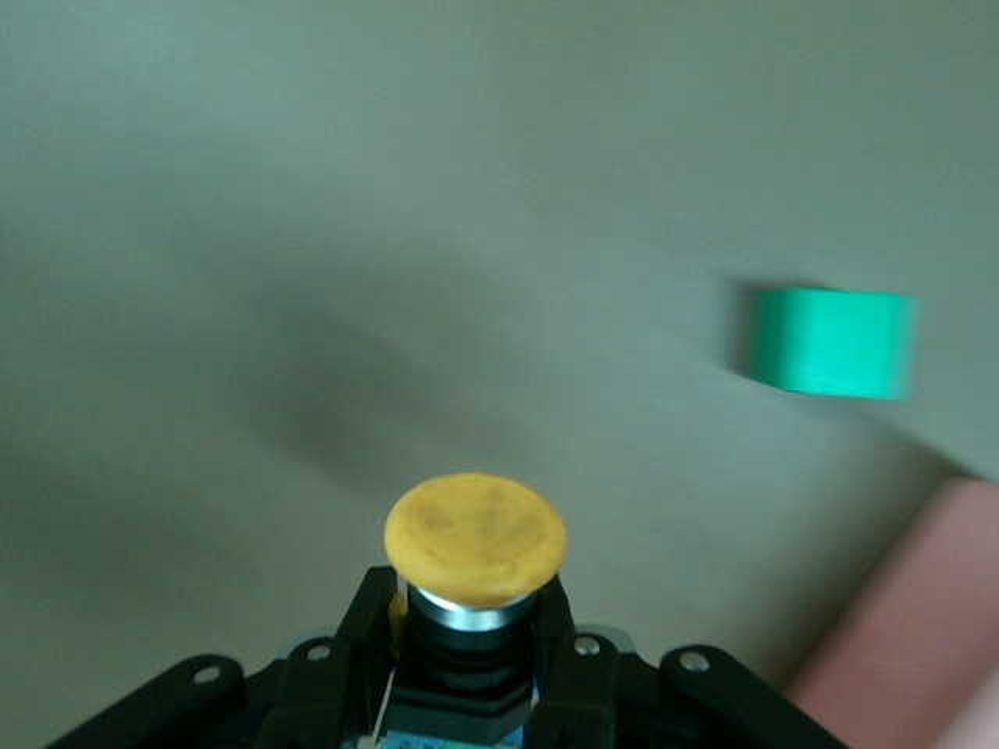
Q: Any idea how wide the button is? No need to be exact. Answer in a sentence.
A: To grasp the button, the gripper must open about 4 centimeters.
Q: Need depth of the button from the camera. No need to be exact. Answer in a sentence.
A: The range from the camera to the button is 13 centimeters.
